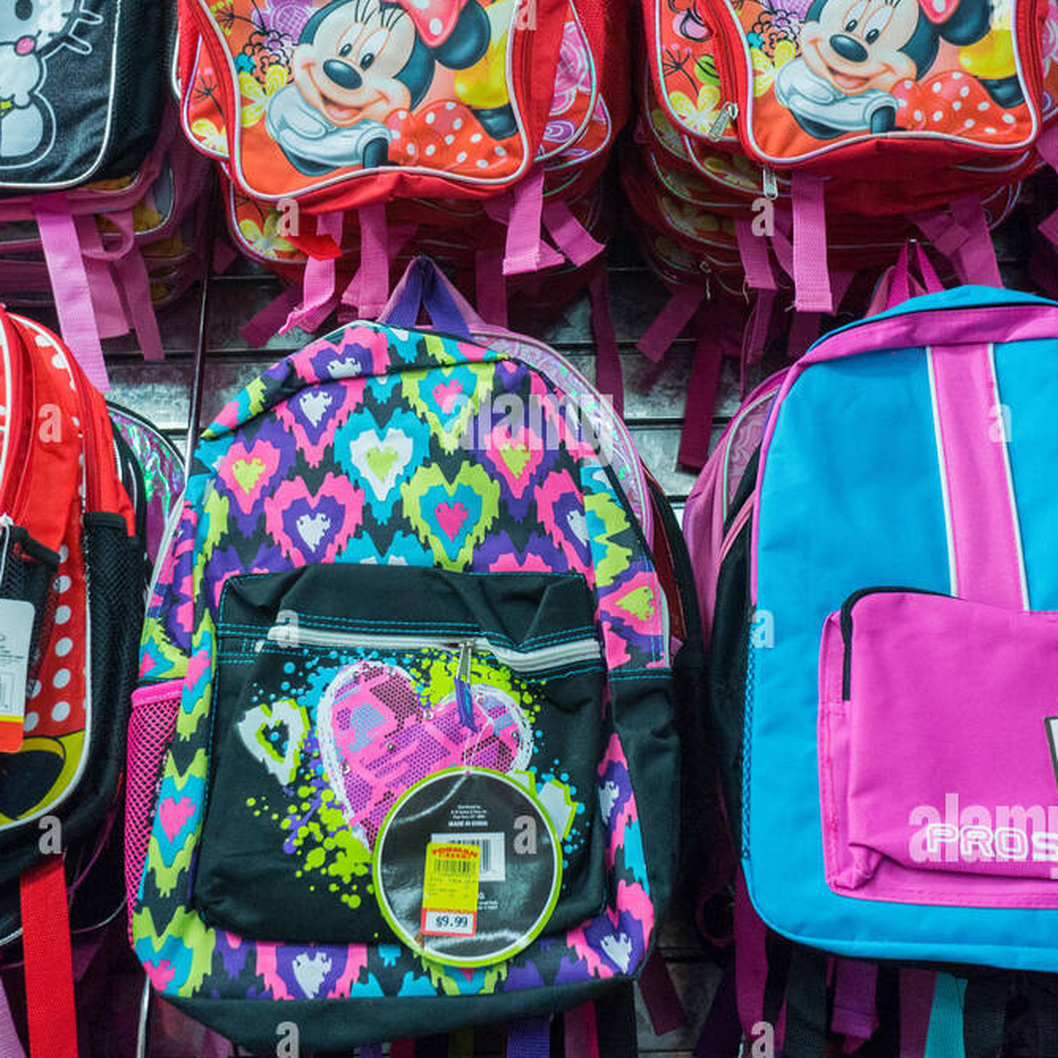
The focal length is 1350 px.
**I'd like the distance from the camera to the blue and pink backpack seen at (1027,632). [metres] Just the number.**
0.809

**How far into the scene is the backpack front pocket seen at (395,729), counting from the camera in metres? Just the number.**
0.801

**What is the distance between the camera and the spot at pixel (379,149) in metres? Just the number.**
0.911

**How far away does the spot at pixel (425,708) sit from the point where this was shot in metres? Just the number.**
0.805

**Which has the larger depth value, the spot at pixel (941,659) or the spot at pixel (16,54)?**
spot at pixel (16,54)

**Give me the direct distance from the blue and pink backpack seen at (1027,632) to the backpack front pocket seen at (395,729). [metres] Just the number.**
0.381

